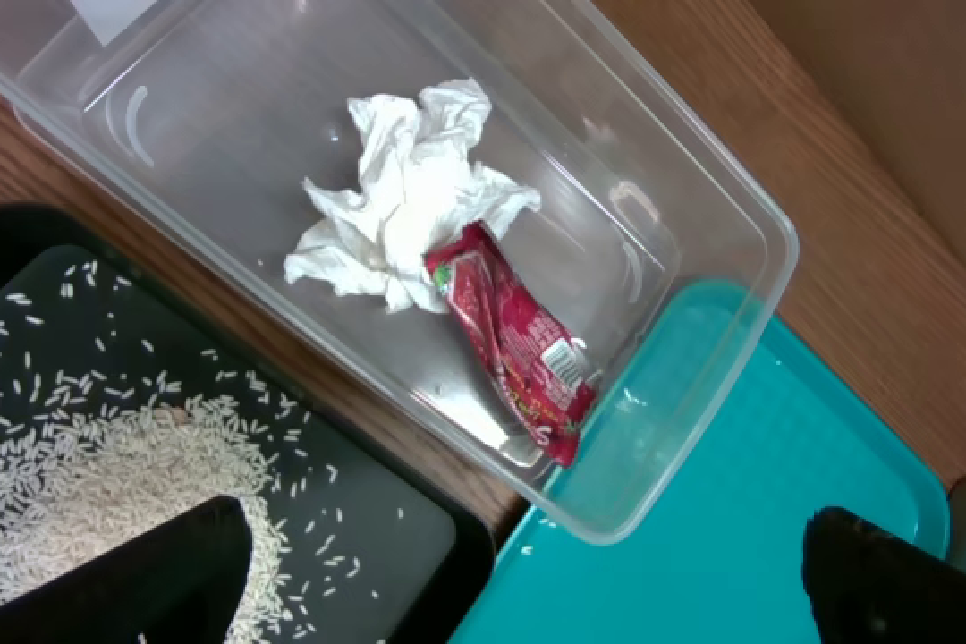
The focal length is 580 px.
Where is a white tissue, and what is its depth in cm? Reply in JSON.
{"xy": [426, 194], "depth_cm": 27.5}
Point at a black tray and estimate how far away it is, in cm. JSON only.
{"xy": [426, 551], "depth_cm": 31.7}
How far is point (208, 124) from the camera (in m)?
0.290
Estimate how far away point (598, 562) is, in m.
0.352
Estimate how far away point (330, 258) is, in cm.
28.2
